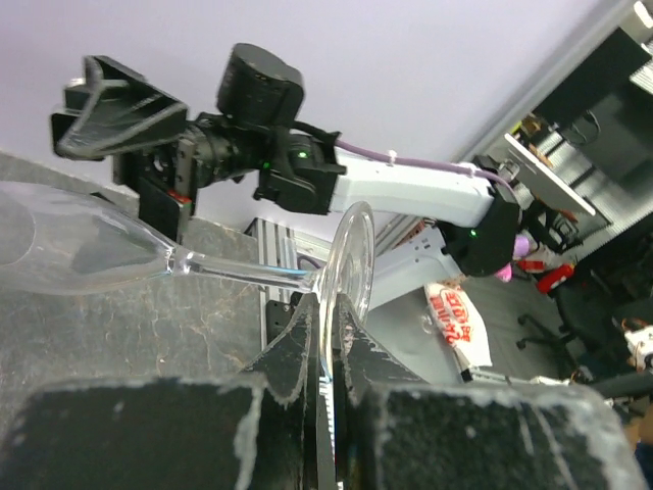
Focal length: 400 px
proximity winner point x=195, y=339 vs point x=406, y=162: Point x=406, y=162
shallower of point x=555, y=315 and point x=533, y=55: Point x=533, y=55
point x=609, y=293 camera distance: 3773 millimetres
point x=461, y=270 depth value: 505 millimetres
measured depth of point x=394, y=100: 709 millimetres
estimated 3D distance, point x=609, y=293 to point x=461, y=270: 4130 millimetres
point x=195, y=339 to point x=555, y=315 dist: 4015 millimetres
